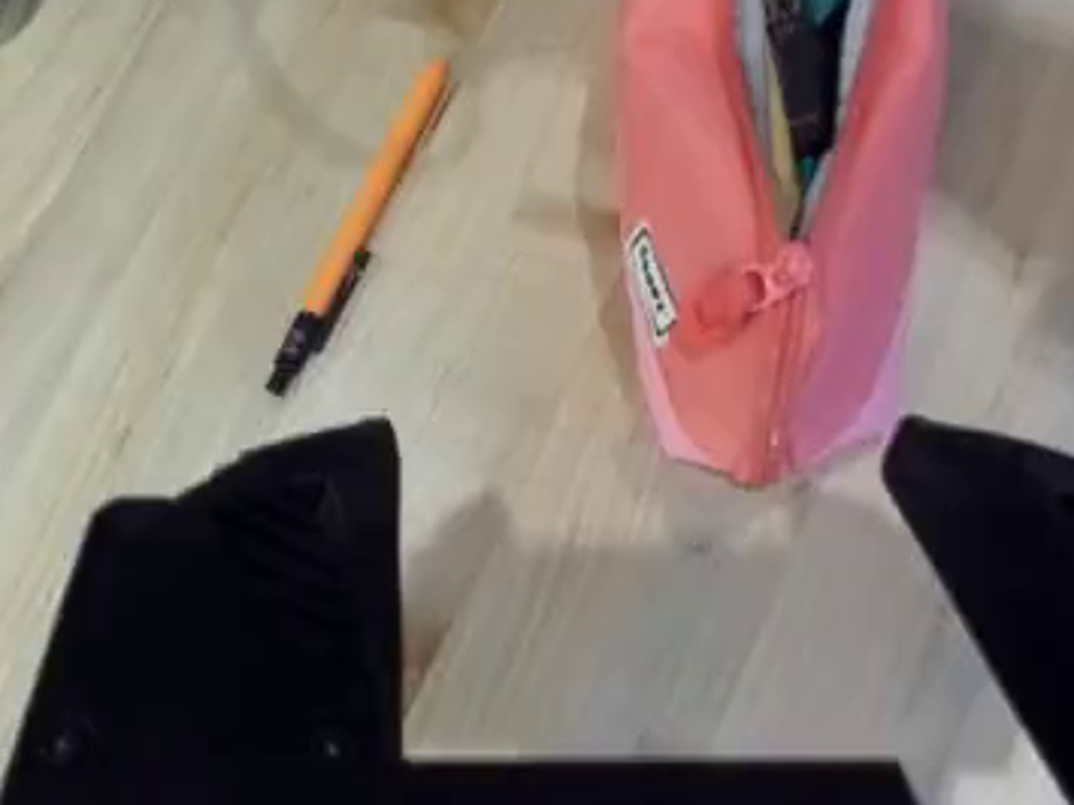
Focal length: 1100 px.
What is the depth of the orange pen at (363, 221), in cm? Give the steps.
Actual span: about 14.4 cm
Edges: (277, 395), (443, 62)
Span in pixels = sqrt((443 - 277)^2 + (395 - 62)^2) = 372 px
Depth = focal length * actual span / span in pixels = 1100 * 14.4 / 372 = 42.6 cm
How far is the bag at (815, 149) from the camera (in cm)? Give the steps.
Actual span: about 9.0 cm
Edges: (621, 149), (933, 149)
Span in pixels = 933 - 621 = 312 px
Depth = focal length * actual span / span in pixels = 1100 * 9.0 / 312 = 31.7 cm
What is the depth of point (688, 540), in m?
0.370
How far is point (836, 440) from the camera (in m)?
0.344
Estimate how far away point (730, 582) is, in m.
0.363
